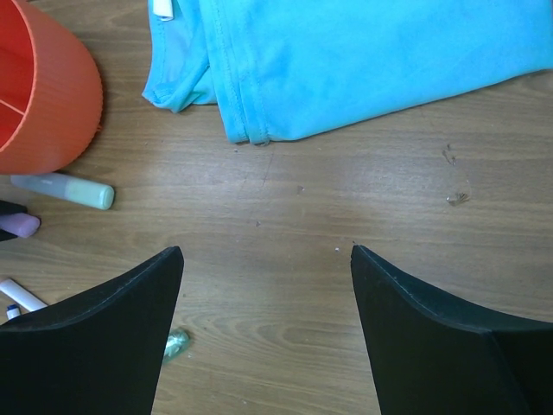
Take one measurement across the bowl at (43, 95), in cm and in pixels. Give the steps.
Physical span ≈ 12.8 cm
Edges: (51, 18), (51, 171)
Span in pixels = 171 - 18 = 153 px
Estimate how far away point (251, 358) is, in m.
0.30
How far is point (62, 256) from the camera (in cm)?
34.3
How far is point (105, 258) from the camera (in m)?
0.33
